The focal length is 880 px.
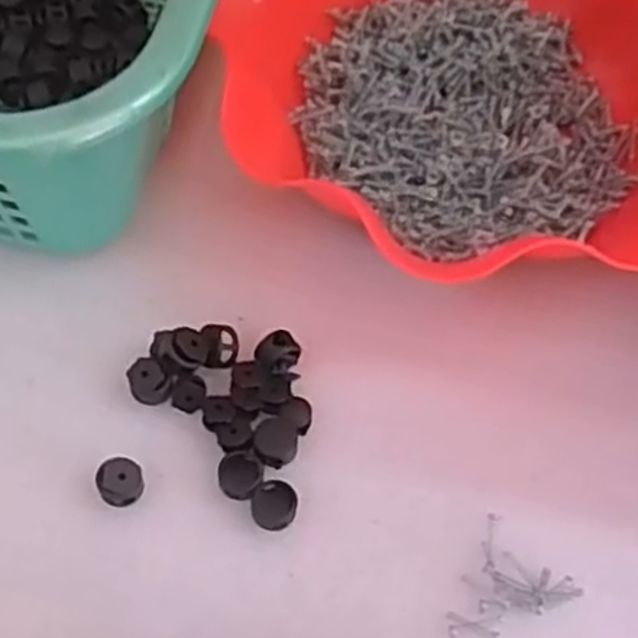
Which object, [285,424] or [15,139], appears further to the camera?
[285,424]

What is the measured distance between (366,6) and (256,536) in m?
0.252

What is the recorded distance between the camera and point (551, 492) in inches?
13.19

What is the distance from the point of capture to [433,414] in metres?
0.352

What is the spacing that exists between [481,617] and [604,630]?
4.3cm

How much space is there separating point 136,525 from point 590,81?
0.283 metres

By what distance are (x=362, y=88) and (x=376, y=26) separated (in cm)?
3.8

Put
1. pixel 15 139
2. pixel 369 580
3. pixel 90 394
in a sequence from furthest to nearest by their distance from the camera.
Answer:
1. pixel 90 394
2. pixel 369 580
3. pixel 15 139

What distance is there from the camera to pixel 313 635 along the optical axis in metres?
0.301

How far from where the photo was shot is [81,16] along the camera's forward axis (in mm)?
427

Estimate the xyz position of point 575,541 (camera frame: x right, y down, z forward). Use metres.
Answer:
(0.093, 0.082, 0.323)

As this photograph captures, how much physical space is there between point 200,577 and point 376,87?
226mm

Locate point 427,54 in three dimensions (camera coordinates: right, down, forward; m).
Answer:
(0.046, -0.114, 0.422)

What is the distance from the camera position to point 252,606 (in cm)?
30.5

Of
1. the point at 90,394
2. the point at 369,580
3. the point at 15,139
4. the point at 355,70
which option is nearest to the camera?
the point at 15,139

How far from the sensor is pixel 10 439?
0.333 metres

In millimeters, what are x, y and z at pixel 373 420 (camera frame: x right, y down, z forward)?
(21, 41, 348)

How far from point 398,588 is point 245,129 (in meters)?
0.180

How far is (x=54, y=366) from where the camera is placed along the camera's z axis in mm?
352

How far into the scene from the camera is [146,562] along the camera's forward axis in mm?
309

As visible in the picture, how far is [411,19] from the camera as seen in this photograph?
1.400 feet

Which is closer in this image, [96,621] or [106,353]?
[96,621]

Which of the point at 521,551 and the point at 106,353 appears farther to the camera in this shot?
the point at 106,353
